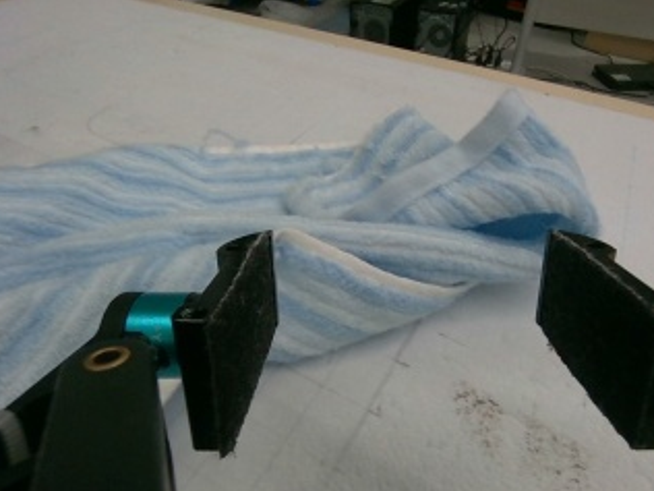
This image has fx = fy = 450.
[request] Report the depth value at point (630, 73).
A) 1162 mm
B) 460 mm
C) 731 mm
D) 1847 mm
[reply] D) 1847 mm
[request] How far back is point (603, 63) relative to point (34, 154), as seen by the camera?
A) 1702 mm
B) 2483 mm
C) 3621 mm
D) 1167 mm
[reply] A) 1702 mm
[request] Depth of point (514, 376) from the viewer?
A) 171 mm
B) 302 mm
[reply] A) 171 mm
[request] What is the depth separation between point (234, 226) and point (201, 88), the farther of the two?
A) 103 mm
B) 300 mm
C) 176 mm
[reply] C) 176 mm
